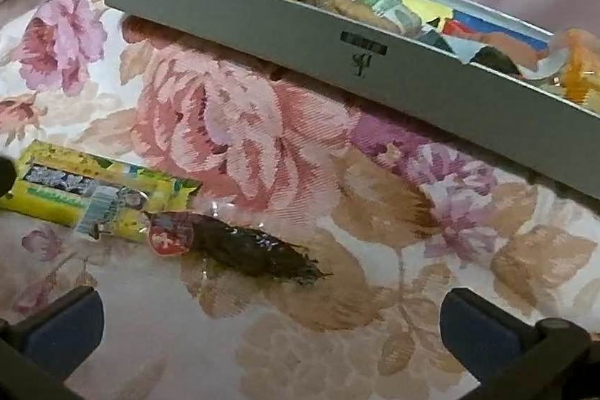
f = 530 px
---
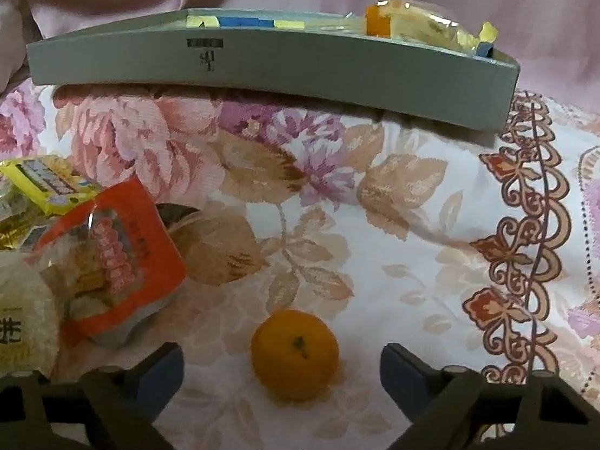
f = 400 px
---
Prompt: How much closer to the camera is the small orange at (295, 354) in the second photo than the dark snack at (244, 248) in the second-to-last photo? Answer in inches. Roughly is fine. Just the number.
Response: 4

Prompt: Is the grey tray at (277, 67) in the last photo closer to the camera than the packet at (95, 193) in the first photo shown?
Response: Yep.

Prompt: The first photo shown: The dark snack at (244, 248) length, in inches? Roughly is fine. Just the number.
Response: 3

